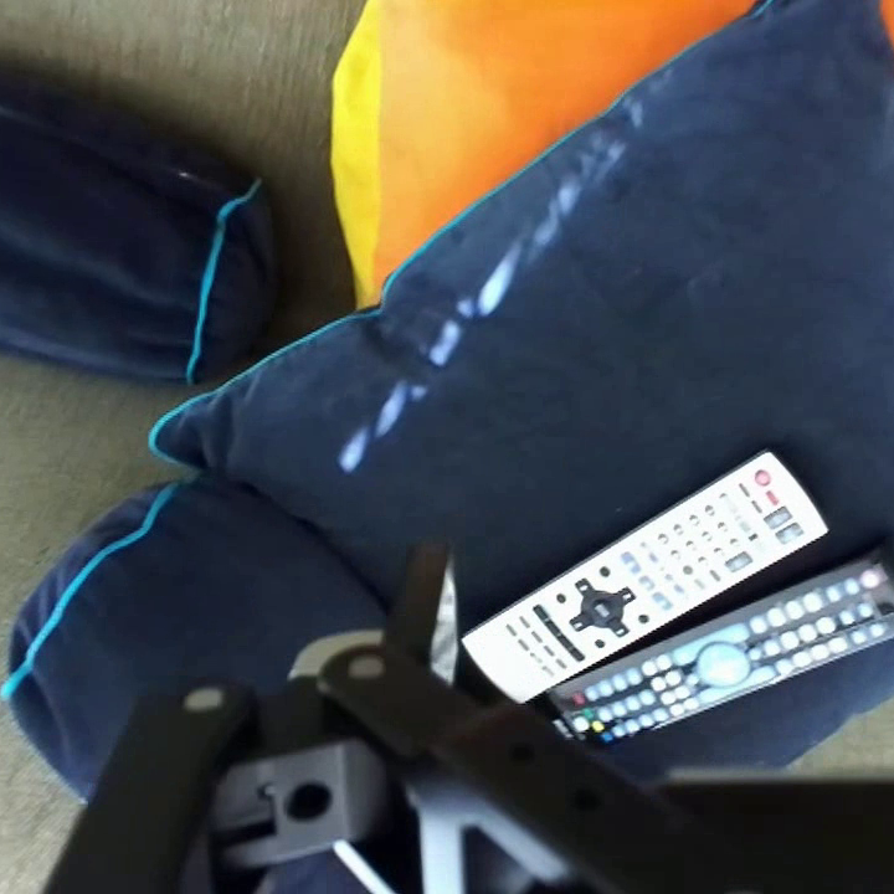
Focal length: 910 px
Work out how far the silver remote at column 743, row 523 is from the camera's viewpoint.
It's roughly 0.425 meters from the lens.
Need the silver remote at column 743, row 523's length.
0.187 meters end to end.
